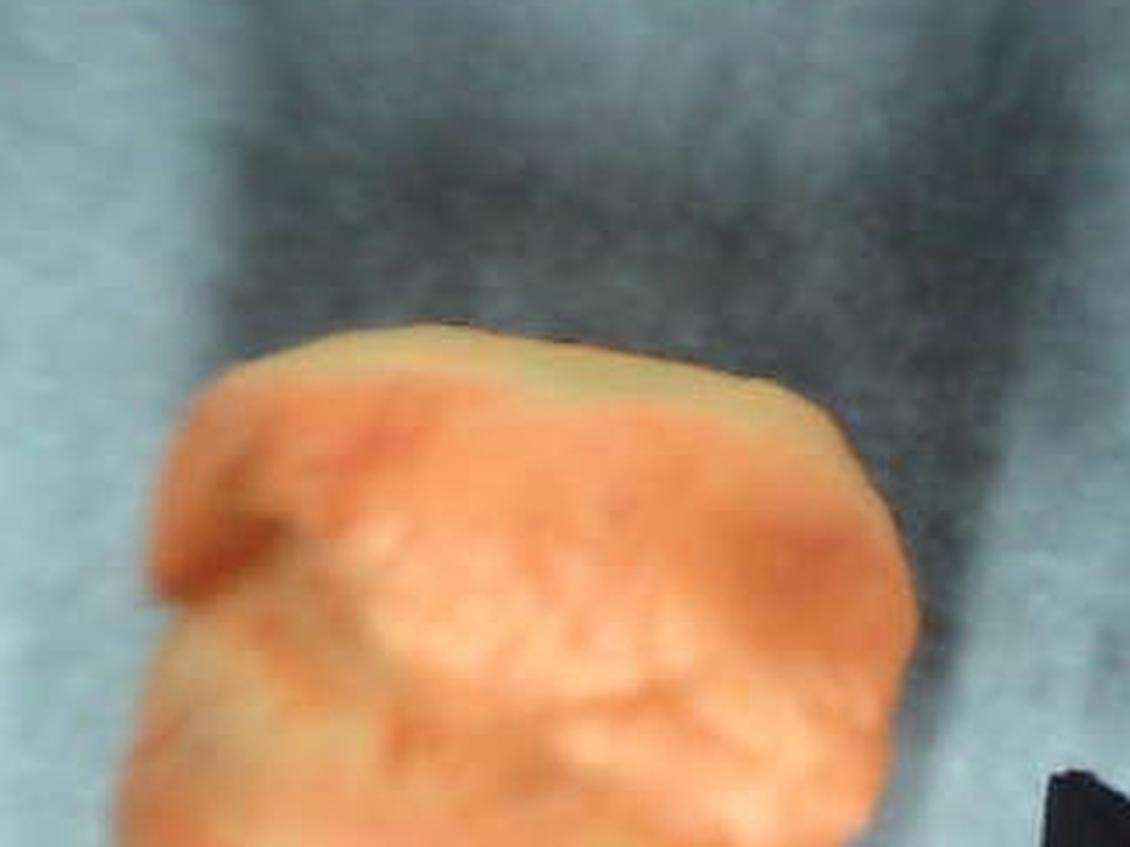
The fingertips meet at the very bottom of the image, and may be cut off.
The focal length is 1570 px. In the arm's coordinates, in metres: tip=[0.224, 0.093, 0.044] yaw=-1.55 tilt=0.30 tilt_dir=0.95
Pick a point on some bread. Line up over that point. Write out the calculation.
Bread: at (505, 810)
Where the gripper would land: (509, 829)
Error right in the picture ≈ 0.003 m
Error up in the picture ≈ 0.010 m
Picture right, in the arm's axes = (cos(yaw), sin(yaw)) = (cos(-1.55), sin(-1.55)) = (0.021, -1.000)
Picture up, in the arm's axes = (-sin(yaw), cos(yaw)) = (1.000, 0.021)
Move = error right × picture right + error up × picture up = 0.003 × (0.021, -1.000) + 0.010 × (1.000, 0.021) = (0.010, -0.003) m
Goal = tip + move = (0.224, 0.093) + (0.010, -0.003) = (0.234, 0.090) m
Distance to move = √(0.010² + (-0.003)²) = 0.010 m
Lined up before the move (within 0.02 m)? 0.010 < 0.02, so yes
